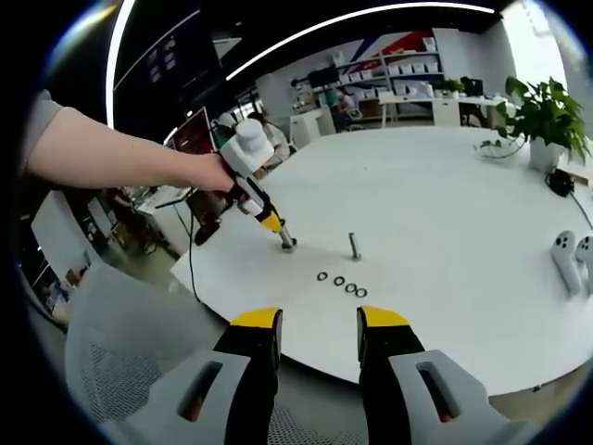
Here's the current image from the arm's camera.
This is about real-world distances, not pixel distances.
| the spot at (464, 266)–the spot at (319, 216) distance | 35.3 centimetres |
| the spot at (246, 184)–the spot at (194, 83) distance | 502.8 centimetres |
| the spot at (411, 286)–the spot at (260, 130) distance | 32.9 centimetres |
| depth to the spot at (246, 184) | 30.3 centimetres |
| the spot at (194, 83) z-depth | 312.0 centimetres |
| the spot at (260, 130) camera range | 26.0 centimetres |
